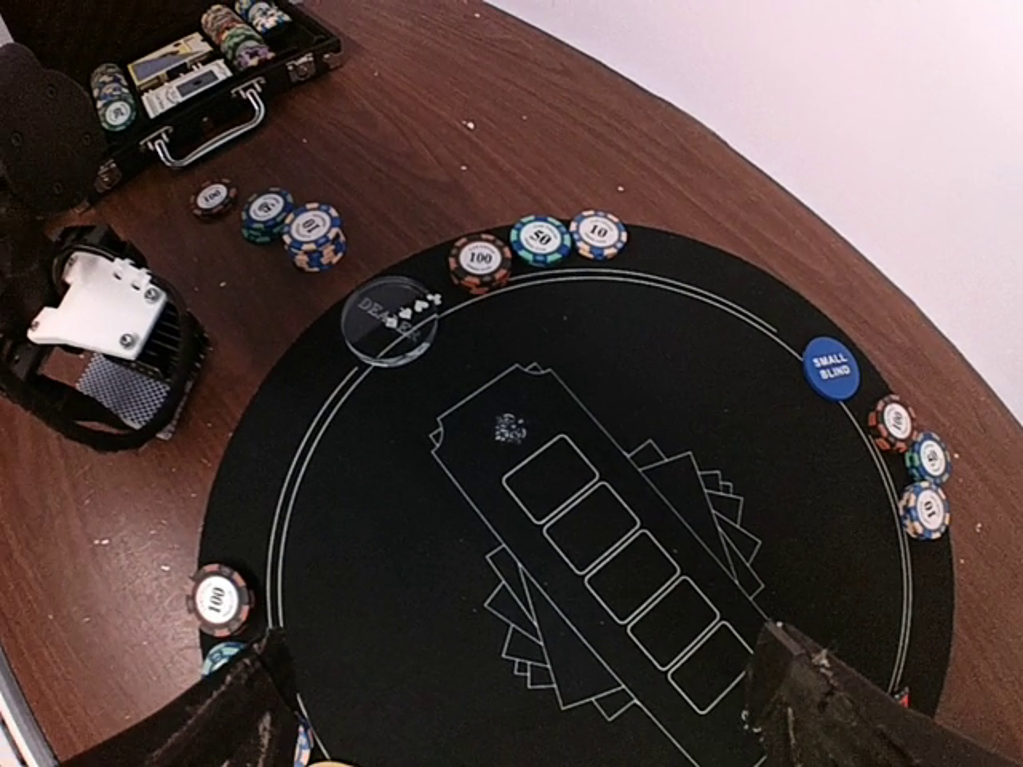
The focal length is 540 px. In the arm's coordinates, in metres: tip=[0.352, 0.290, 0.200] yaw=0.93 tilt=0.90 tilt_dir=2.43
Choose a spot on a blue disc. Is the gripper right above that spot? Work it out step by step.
Blue disc: pixel (828, 366)
Where the gripper would land: (500, 651)
Error right in the picture: about 0.229 m
Error up in the picture: about 0.167 m
Picture right, in the arm's axes = (cos(yaw), sin(yaw)) = (cos(0.93), sin(0.93)) = (0.598, 0.802)
Picture up, in the arm's axes = (-sin(yaw), cos(yaw)) = (-0.802, 0.598)
Move = error right * picture right + error up * picture up = 0.229 * (0.598, 0.802) + 0.167 * (-0.802, 0.598) = (0.003, 0.284) m
Goal = tip + move = (0.352, 0.290) + (0.003, 0.284) = (0.355, 0.574) m
Distance to move = sqrt(0.003^2 + 0.284^2) = 0.284 m
Lined up (within 0.02 m)? 0.284 >= 0.02, so no
